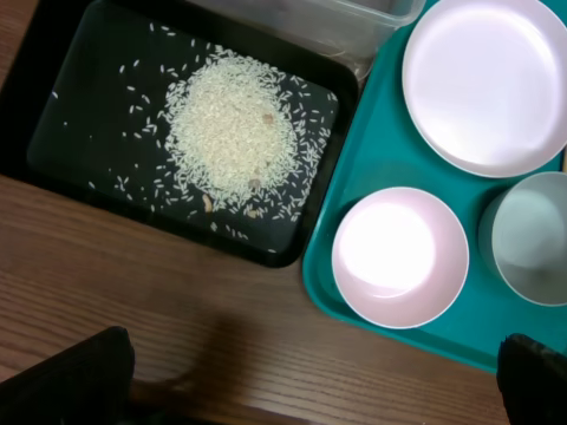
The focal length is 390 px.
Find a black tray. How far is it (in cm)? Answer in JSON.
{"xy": [50, 154], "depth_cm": 33.7}
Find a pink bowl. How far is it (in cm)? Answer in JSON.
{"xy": [402, 246], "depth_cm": 36.6}
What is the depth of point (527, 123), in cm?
38.5
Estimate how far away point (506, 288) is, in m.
0.38
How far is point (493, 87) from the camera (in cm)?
38.2
